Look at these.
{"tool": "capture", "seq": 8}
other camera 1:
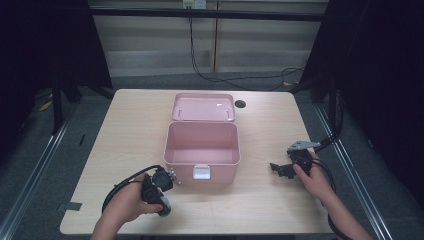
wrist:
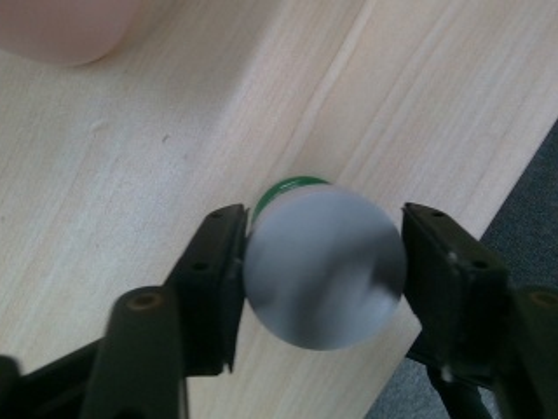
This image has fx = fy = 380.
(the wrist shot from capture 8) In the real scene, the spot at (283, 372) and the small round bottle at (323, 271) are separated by 8.3 cm, point to point.
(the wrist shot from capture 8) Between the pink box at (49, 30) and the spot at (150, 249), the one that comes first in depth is the pink box at (49, 30).
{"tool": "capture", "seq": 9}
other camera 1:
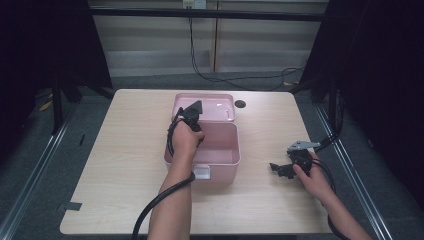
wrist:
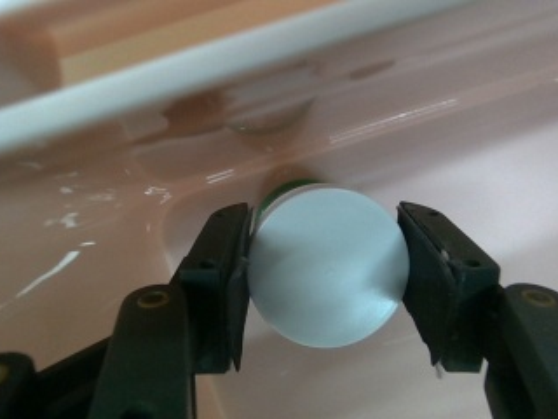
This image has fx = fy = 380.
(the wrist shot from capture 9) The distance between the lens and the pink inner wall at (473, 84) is 14.8 cm.
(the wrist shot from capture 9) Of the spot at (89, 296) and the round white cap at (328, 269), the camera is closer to the round white cap at (328, 269).
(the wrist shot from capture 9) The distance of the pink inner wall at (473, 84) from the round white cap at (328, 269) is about 10.8 cm.
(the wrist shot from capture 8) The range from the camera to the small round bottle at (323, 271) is 9.0 cm.
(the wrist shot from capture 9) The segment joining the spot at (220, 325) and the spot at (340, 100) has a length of 10.4 cm.
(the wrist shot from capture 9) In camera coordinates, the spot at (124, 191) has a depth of 15.3 cm.
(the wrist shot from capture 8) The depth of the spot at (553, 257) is 21.6 cm.
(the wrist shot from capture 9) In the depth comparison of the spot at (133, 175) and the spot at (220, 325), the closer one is the spot at (220, 325).
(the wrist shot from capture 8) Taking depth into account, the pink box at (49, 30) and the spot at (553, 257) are 26.1 cm apart.
